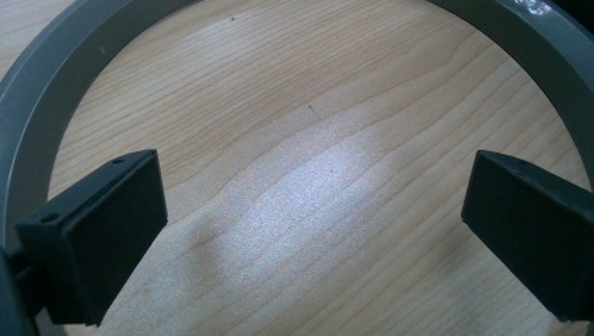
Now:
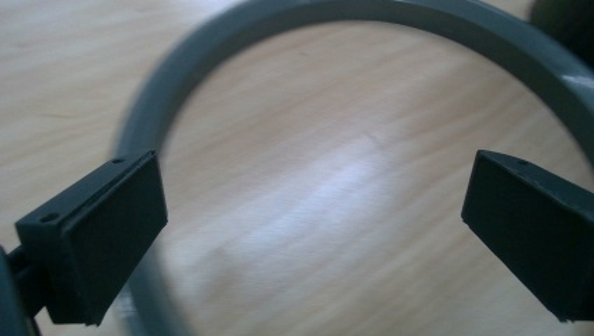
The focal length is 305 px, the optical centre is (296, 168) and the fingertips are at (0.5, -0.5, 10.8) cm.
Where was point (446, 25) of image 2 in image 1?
out of view
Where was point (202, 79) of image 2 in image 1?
[108, 54]
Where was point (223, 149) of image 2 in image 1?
[132, 133]
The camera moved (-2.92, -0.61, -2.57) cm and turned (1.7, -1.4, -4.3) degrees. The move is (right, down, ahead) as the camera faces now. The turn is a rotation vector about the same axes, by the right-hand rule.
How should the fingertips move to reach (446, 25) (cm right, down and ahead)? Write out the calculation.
Match in image 1: out of view, so can't triangulate
Estimated depth ~ 19.7 cm
Right of the camera = (x - centre x) * depth / focal length = (446 - 296) * 19.7 / 305 = 9.7 cm
Down from the camera = (y - centre y) * depth / focal length = (25 - 168) * 19.7 / 305 = -9.2 cm
Offset = (right, down, depth) - fingertips = (9.7, -9.2, 19.7) - (0.5, -0.5, 10.8) = (9.2, -8.7, 8.9) cm
Would the fingertips close on that exact spot? no
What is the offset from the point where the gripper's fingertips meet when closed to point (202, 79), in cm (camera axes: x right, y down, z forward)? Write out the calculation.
Match in image 1: (108, 54)
Lens distortion: small
Without the rotation = (108, 54) rotated by (-1.7, 1.4, 4.3) degrees = (129, 53)
Disparity in x = 129 - 202 = -73 px
Pixels from centre = 129 - 296 = -167 px
Depth = (focal length * move right - pixels from centre * move ahead) / disparity = (305 * (-2.92) - (-167) * (-2.57)) / (-73) = (-890.6 - 429.19) / (-73) = -1319.79 / (-73) = 18.1 cm
Right of the camera = (x - centre x) * depth / focal length = (202 - 296) * 18.1 / 305 = -5.6 cm
Down from the camera = (y - centre y) * depth / focal length = (79 - 168) * 18.1 / 305 = -5.3 cm
Offset = (right, down, depth) - fingertips = (-5.6, -5.3, 18.1) - (0.5, -0.5, 10.8) = (-6.1, -4.8, 7.3) cm
Would the fingertips close on that exact spot? no
